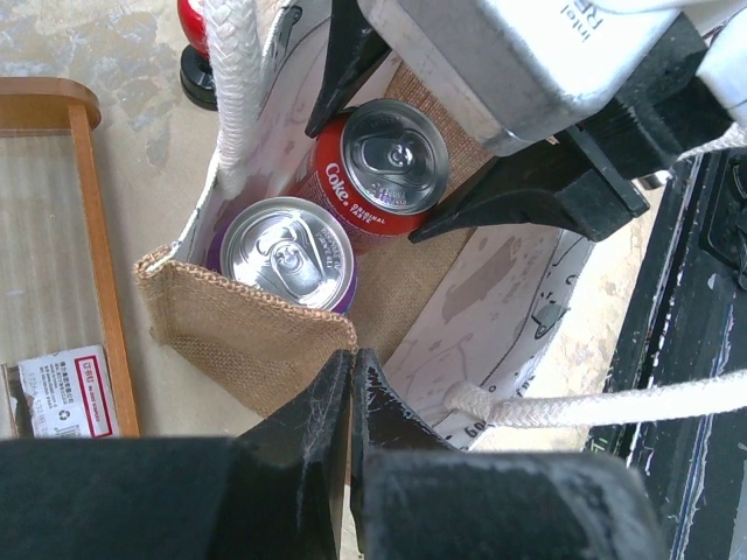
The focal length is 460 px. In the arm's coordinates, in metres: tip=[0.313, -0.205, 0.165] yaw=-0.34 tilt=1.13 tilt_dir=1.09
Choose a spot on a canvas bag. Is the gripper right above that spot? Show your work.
Canvas bag: at (260, 344)
Where the gripper would land: (297, 386)
Gap right in the image ≈ -0.028 m
Gap up in the image ≈ 0.011 m
Image right, in the arm's axes = (cos(yaw), sin(yaw)) = (cos(-0.34), sin(-0.34)) = (0.943, -0.333)
Image up, in the arm's axes = (-sin(yaw), cos(yaw)) = (0.333, 0.943)
Move = gap right × image right + gap up × image up = -0.028 × (0.943, -0.333) + 0.011 × (0.333, 0.943) = (-0.023, 0.020) m
New position = tip + move = (0.313, -0.205) + (-0.023, 0.020) = (0.290, -0.185) m
Length of the move = √((-0.023)² + 0.020²) = 0.030 m
Lined up (within 0.02 m)? 0.030 ≥ 0.02, so no
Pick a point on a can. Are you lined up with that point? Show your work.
Can: at (375, 169)
Where the gripper would land: (297, 386)
Gap right in the image ≈ 0.014 m
Gap up in the image ≈ 0.086 m
Image right, in the arm's axes = (cos(yaw), sin(yaw)) = (cos(-0.34), sin(-0.34)) = (0.943, -0.333)
Image up, in the arm's axes = (-sin(yaw), cos(yaw)) = (0.333, 0.943)
Move = gap right × image right + gap up × image up = 0.014 × (0.943, -0.333) + 0.086 × (0.333, 0.943) = (0.042, 0.076) m
New position = tip + move = (0.313, -0.205) + (0.042, 0.076) = (0.355, -0.129) m
Length of the move = √(0.042² + 0.076²) = 0.087 m
Lined up (within 0.02 m)? 0.087 ≥ 0.02, so no
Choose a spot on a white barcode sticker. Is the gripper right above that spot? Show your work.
White barcode sticker: at (65, 384)
Where the gripper would land: (297, 386)
Gap right in the image ≈ -0.120 m
Gap up in the image ≈ -0.003 m
Image right, in the arm's axes = (cos(yaw), sin(yaw)) = (cos(-0.34), sin(-0.34)) = (0.943, -0.333)
Image up, in the arm's axes = (-sin(yaw), cos(yaw)) = (0.333, 0.943)
Move = gap right × image right + gap up × image up = -0.120 × (0.943, -0.333) + (-0.003) × (0.333, 0.943) = (-0.114, 0.037) m
New position = tip + move = (0.313, -0.205) + (-0.114, 0.037) = (0.199, -0.168) m
Length of the move = √((-0.114)² + 0.037²) = 0.120 m
Lined up (within 0.02 m)? 0.120 ≥ 0.02, so no
